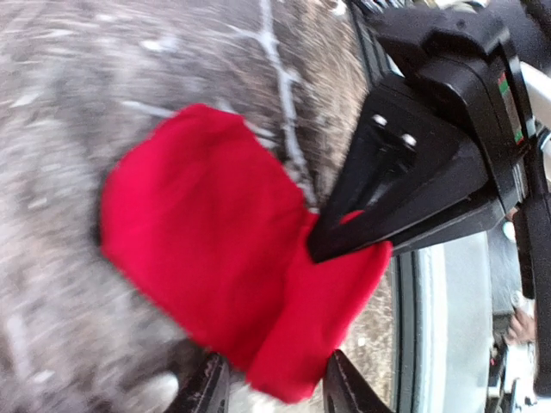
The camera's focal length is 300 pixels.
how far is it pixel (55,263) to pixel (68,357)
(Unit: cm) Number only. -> 2.8
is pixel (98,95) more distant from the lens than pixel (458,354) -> No
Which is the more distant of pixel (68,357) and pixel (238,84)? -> pixel (238,84)
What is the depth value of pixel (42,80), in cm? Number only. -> 7.3
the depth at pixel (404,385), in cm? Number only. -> 18.3
